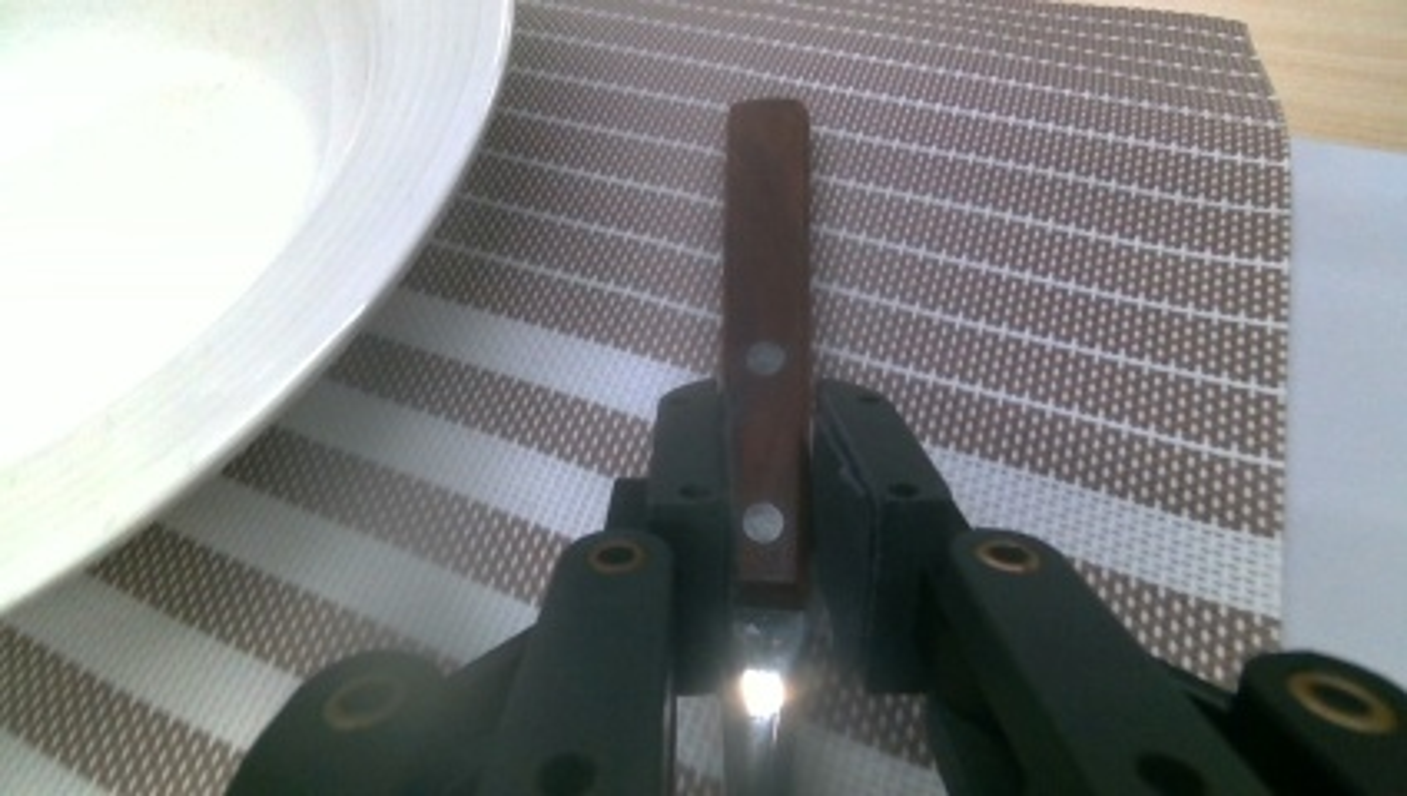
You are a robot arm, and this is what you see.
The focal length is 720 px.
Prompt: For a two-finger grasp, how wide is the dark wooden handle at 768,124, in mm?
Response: 11 mm.

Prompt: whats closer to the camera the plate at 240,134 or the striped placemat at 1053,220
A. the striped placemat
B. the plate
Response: A. the striped placemat

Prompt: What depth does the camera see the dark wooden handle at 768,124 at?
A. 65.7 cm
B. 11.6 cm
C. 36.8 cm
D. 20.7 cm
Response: B. 11.6 cm

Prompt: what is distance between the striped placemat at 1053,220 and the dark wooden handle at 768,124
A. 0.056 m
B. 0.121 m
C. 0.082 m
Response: A. 0.056 m

